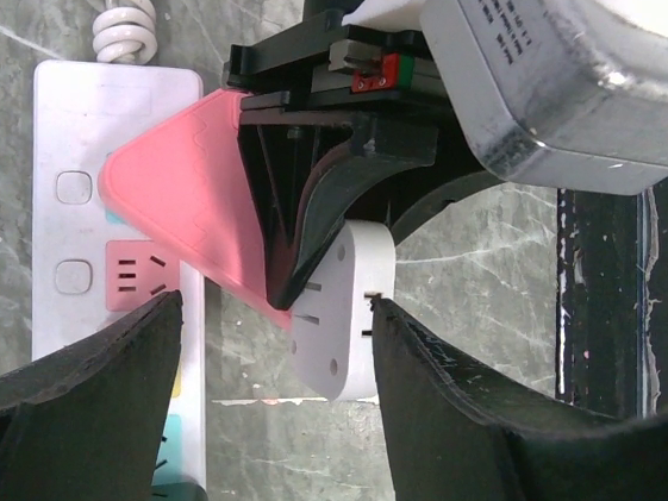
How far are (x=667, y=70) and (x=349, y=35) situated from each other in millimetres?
69

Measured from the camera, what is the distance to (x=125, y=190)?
0.672 feet

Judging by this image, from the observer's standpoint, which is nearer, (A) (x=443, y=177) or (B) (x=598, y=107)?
(B) (x=598, y=107)

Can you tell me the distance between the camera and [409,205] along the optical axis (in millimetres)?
178

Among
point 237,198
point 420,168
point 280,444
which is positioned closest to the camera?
point 420,168

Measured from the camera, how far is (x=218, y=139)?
22.2cm

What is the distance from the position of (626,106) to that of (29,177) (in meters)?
0.268

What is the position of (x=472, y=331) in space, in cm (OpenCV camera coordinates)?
(8.5, 5.0, 32.5)

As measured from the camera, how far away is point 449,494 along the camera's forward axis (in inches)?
3.01

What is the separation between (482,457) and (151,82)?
236 mm

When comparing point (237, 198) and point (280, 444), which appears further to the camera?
point (280, 444)

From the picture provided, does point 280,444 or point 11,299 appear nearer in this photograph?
point 11,299

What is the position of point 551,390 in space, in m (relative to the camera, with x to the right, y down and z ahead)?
(0.139, 0.090, 0.340)

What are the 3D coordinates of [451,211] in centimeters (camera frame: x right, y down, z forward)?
(7.2, -2.4, 32.3)

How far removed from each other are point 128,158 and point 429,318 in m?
0.197

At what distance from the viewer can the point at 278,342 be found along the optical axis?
0.289m

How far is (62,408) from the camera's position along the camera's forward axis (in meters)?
0.071

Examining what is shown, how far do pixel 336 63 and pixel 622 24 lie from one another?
0.066 metres

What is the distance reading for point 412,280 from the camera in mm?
314

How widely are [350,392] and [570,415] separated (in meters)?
0.110

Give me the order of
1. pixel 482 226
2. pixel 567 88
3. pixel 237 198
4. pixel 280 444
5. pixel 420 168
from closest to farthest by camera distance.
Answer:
pixel 567 88 < pixel 420 168 < pixel 237 198 < pixel 280 444 < pixel 482 226

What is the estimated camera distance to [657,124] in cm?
7.7

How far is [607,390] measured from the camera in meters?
0.350
